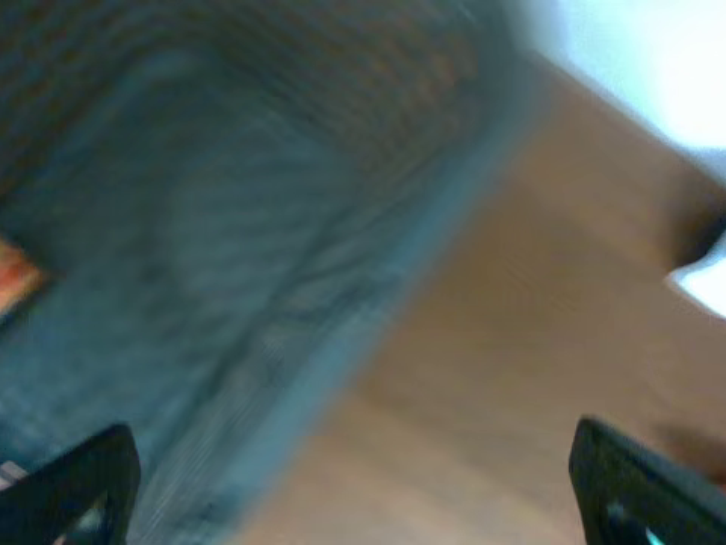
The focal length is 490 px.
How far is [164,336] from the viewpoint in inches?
15.94

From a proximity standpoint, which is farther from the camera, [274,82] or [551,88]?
[551,88]

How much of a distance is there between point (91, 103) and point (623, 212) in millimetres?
544

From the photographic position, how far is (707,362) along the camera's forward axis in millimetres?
543

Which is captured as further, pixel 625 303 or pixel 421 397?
pixel 625 303

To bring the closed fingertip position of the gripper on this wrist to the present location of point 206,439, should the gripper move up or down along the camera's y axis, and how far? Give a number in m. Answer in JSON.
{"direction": "down", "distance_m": 0.109}

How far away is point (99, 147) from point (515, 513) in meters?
0.51

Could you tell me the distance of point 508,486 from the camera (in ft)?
1.58

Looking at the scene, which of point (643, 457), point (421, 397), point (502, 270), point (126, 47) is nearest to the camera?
point (643, 457)

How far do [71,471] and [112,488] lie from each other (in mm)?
14

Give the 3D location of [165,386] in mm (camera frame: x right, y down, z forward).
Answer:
(-162, 94, 401)

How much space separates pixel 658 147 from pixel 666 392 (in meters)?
0.28

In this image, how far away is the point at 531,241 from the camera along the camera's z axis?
525mm

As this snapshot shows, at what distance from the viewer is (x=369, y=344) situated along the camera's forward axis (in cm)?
47.6

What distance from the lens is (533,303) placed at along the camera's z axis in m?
0.52

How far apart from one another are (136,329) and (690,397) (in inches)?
22.30

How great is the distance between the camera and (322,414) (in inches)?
18.05

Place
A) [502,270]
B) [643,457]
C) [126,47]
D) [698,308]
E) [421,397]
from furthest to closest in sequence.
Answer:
[698,308] > [502,270] > [421,397] > [126,47] > [643,457]

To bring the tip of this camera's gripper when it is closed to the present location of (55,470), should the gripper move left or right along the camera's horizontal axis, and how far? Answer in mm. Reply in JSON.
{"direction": "left", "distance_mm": 44}

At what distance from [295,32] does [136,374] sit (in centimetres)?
36.8

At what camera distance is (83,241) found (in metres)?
0.40

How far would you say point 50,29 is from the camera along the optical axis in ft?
1.09

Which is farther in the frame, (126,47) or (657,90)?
(657,90)

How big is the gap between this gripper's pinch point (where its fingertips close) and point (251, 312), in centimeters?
33.8

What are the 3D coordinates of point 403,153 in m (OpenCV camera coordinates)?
(0.041, -0.123, 0.512)

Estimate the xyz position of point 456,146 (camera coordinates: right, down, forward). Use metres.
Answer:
(0.099, -0.134, 0.525)

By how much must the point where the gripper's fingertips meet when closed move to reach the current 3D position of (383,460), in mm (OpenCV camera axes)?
(21, 144, 367)
